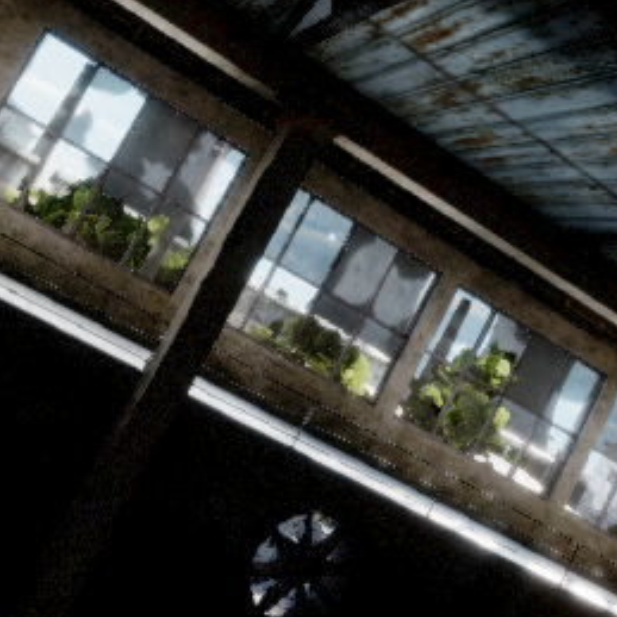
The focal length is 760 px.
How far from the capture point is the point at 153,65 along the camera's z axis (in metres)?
11.3

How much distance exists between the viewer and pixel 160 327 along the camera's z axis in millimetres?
11995

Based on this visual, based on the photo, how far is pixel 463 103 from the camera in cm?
1125

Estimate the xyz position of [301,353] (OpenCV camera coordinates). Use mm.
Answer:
(-431, 1512, 30216)

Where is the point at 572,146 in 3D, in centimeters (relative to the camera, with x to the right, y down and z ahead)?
(366, -237, 1099)

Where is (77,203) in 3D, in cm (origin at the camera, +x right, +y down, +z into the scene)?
(-803, -374, 2531)

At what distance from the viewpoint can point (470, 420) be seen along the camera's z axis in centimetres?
3389

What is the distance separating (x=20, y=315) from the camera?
8.90 meters

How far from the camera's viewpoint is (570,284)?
10973mm

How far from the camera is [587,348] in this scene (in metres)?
15.1

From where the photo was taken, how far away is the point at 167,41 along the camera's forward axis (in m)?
11.2

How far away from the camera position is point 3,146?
49.8 metres
